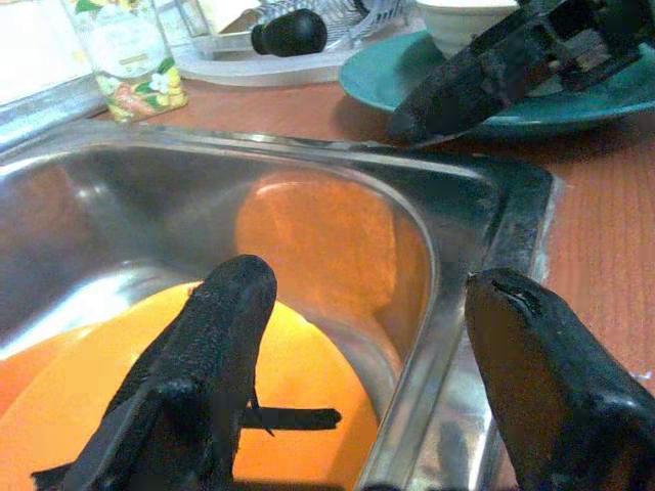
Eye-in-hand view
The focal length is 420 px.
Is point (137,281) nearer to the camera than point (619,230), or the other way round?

Point (619,230)

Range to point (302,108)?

367 mm

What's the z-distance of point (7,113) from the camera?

401 mm

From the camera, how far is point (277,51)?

419 mm

